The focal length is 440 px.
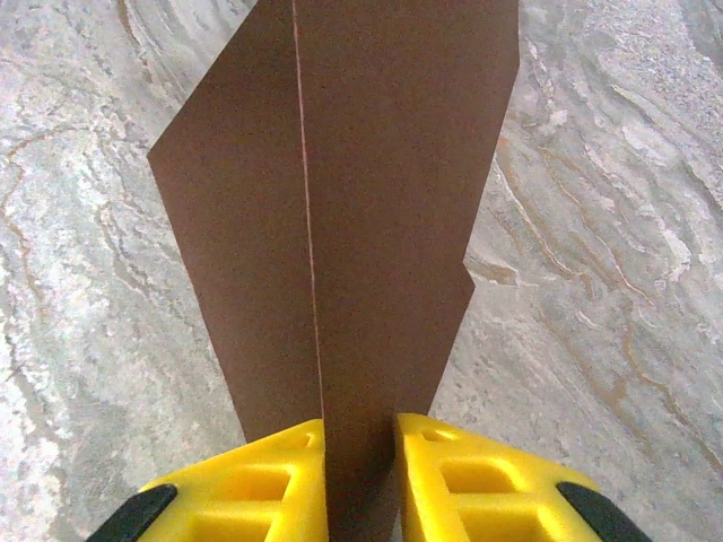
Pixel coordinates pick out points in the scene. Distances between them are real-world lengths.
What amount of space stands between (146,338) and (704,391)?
0.158 metres

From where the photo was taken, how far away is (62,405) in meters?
0.098

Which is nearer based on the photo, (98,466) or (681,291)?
(98,466)

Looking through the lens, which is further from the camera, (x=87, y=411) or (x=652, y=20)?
(x=652, y=20)

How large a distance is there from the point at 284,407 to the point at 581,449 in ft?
0.262

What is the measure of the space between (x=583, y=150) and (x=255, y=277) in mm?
122

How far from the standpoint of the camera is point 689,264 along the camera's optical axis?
14.7 cm

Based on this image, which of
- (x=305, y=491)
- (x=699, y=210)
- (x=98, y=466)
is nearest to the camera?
(x=305, y=491)

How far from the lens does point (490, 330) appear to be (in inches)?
4.91

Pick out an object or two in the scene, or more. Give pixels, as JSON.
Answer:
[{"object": "paper", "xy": [374, 169]}]

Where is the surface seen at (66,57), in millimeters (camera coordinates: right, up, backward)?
(-88, 64, -130)

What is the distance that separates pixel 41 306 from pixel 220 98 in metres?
0.076

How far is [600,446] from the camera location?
4.67 inches

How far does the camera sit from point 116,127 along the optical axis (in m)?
0.125

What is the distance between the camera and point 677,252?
0.485 ft

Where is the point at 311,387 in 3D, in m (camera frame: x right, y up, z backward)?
(-0.013, -0.029, -0.111)

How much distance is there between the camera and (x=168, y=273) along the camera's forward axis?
113mm

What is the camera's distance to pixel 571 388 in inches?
4.84
